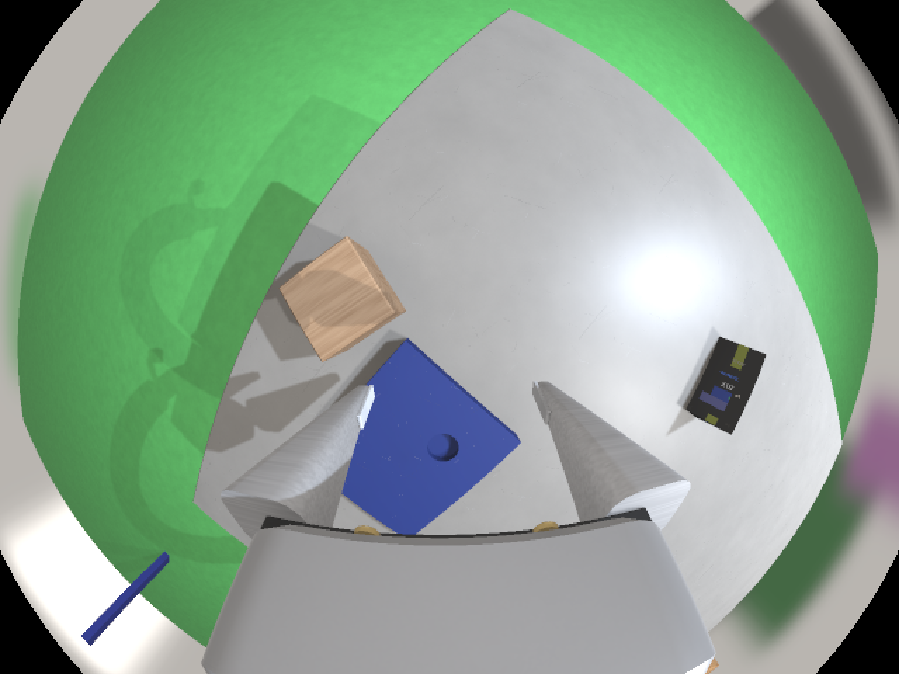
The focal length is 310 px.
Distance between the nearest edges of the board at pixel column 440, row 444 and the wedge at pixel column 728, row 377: 189 millimeters
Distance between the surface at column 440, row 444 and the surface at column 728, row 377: 292 millimeters
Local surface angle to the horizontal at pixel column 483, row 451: 0 deg
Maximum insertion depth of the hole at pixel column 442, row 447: 7 millimeters
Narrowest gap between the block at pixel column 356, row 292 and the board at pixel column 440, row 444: 18 millimeters
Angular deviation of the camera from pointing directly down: 6 deg
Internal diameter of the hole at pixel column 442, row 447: 25 millimeters
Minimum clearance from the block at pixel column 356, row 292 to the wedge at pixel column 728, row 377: 295 millimeters
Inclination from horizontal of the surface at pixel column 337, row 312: 0 deg
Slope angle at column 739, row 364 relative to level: 67 deg
